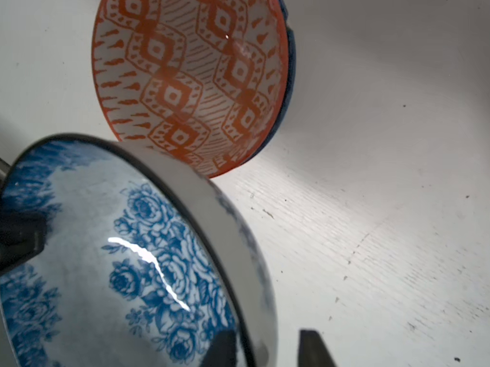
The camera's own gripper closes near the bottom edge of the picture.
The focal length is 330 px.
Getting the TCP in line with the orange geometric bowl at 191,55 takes 4.7 centimeters left and 5.1 centimeters up.
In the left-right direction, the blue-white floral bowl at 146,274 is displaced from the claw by 5.0 centimeters left.
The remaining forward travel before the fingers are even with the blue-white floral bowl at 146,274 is 4.4 centimeters.
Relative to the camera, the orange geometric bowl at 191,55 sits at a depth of 21.7 centimeters.
